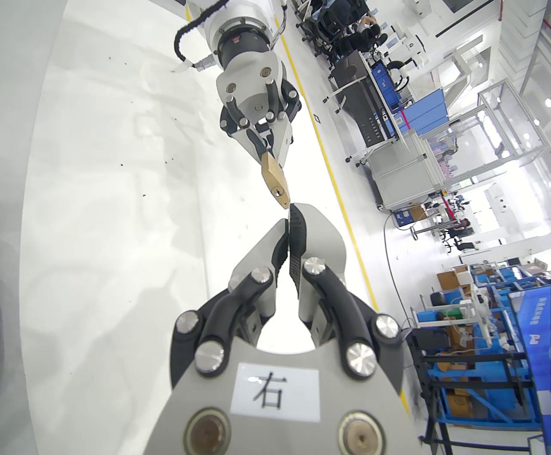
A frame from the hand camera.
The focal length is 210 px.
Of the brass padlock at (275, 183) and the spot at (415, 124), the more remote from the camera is the spot at (415, 124).
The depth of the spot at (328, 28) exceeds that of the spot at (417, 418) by 1.49 metres.
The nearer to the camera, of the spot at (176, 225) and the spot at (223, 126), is the spot at (223, 126).
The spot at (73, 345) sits 0.16 metres from the camera.
